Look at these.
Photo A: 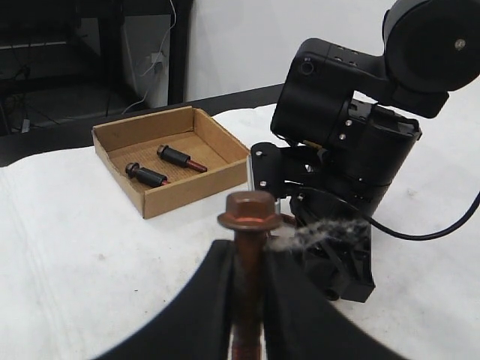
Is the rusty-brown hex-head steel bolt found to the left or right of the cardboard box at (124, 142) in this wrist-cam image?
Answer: right
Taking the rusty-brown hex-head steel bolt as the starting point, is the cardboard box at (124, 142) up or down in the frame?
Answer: up
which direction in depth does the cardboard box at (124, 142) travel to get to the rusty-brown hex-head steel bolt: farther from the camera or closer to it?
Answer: closer
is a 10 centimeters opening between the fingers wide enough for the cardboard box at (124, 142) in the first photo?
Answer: no
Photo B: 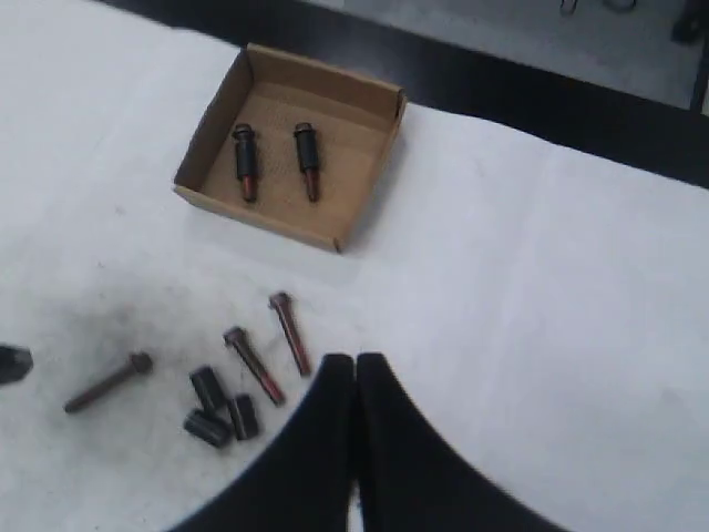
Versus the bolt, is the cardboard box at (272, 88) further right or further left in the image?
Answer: right
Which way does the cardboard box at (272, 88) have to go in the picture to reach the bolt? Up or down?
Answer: down
